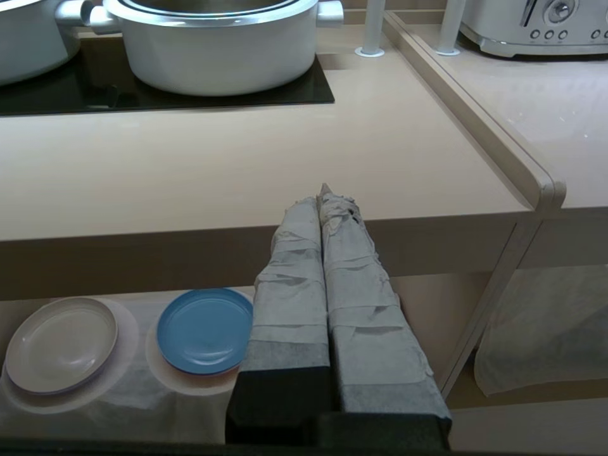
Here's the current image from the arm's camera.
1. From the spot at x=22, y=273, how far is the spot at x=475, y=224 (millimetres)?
It's about 464 mm.
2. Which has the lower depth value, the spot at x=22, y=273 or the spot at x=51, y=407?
The spot at x=22, y=273 is closer.
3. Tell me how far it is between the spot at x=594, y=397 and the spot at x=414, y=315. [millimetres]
About 373 mm apart.
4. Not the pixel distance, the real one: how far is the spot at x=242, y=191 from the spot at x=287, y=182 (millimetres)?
Just about 50 mm.
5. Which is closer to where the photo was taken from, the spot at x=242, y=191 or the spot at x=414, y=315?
Closer: the spot at x=242, y=191
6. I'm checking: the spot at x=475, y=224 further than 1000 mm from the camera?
No.
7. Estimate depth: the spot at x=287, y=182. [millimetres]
It's roughly 447 mm from the lens.
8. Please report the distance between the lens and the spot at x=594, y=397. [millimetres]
The camera is 783 mm from the spot at x=594, y=397.
